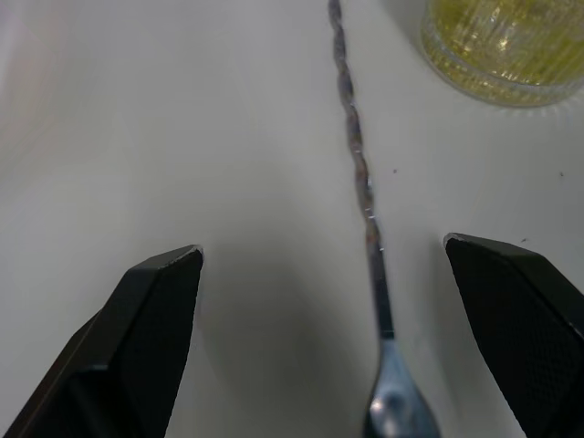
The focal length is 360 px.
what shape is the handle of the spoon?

it's long and thin, with a twisted, rope-like section.

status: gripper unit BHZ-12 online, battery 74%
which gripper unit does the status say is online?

unit BHZ-12

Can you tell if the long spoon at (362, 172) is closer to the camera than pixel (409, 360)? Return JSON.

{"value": false}

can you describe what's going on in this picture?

a metal spoon with a long twisted handle is lying on a pale surface between two dark gripper fingers. part of a clear ribbed glass container with something yellowish in it shows in the top right corner. there are also a few tiny dark specks on the surface.

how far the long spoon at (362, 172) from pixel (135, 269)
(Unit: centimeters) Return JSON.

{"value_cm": 7.9}

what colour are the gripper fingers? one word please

black

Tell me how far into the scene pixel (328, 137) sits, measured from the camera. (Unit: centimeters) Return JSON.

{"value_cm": 13.1}

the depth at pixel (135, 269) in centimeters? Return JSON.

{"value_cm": 7.4}

